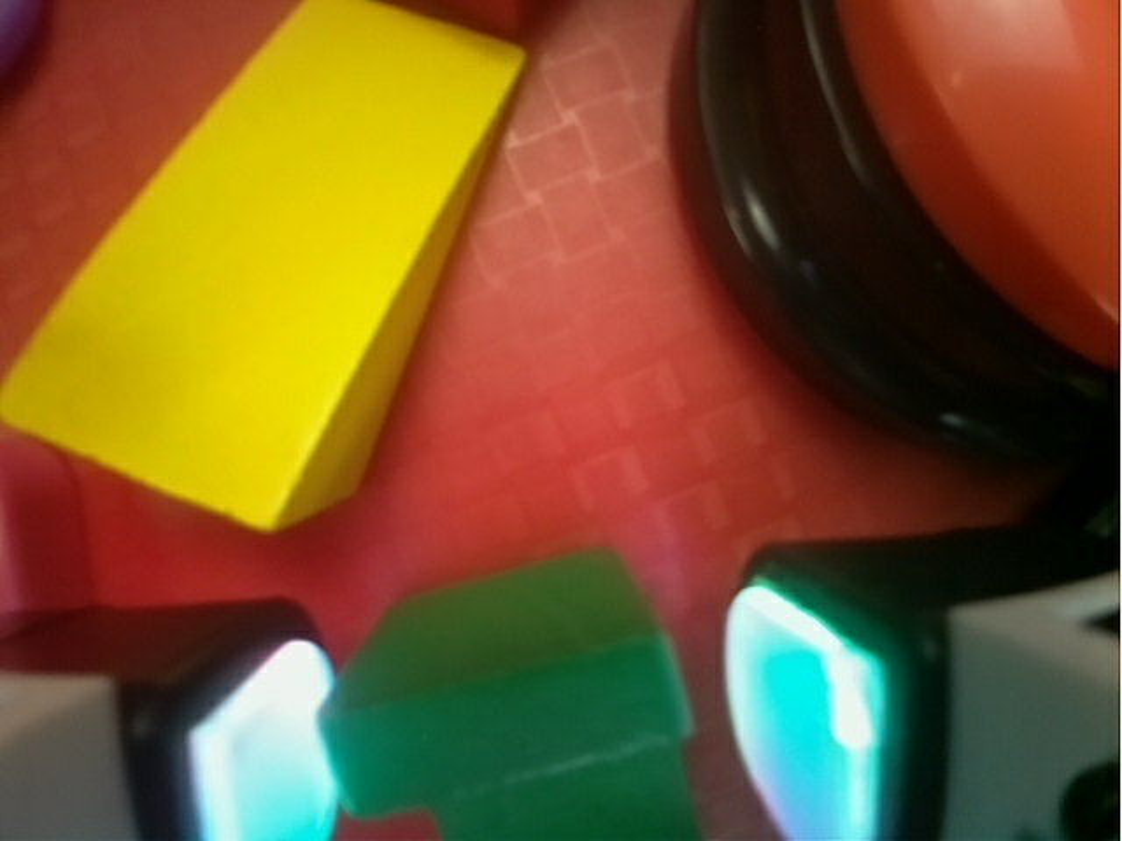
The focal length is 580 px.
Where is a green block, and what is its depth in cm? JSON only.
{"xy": [518, 710], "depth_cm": 4.6}
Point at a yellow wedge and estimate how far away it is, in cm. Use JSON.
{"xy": [263, 263], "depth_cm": 5.6}
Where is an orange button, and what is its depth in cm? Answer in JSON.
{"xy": [982, 158], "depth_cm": 4.1}
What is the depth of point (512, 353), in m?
0.073
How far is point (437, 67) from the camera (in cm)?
6.7
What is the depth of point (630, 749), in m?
0.046
